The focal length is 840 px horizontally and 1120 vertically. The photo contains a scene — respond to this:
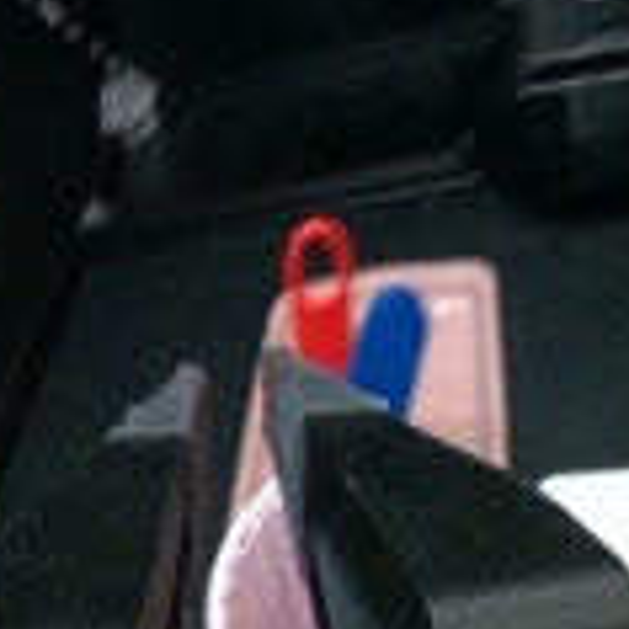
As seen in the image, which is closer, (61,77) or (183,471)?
(183,471)

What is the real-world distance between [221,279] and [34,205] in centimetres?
15.5

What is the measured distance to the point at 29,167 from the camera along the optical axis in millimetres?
623

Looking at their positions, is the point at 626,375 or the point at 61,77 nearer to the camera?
the point at 626,375

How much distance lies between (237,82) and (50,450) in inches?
13.22

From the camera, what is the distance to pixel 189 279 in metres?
0.620

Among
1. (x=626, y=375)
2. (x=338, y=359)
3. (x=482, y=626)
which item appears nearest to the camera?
(x=482, y=626)

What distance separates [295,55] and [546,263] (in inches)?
12.26

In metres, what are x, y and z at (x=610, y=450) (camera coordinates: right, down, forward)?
(0.146, 0.050, 0.434)

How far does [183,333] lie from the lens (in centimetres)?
58.1

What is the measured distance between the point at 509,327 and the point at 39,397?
12.51 inches

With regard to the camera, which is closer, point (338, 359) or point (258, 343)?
point (338, 359)

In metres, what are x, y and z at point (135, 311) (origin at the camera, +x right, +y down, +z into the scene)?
(-0.133, -0.002, 0.610)

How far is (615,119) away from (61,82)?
16.66 inches

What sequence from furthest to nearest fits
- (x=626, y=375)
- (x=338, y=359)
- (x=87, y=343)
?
(x=87, y=343) > (x=626, y=375) > (x=338, y=359)

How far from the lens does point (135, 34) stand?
29.84 inches

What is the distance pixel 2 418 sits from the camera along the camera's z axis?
1.804 feet

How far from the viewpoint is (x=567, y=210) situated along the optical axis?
55.9 cm

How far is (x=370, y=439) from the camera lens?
109 mm

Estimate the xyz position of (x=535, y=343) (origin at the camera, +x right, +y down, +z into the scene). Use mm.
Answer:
(125, 12, 491)

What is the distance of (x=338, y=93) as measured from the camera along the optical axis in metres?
0.724

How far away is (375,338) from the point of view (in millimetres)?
305
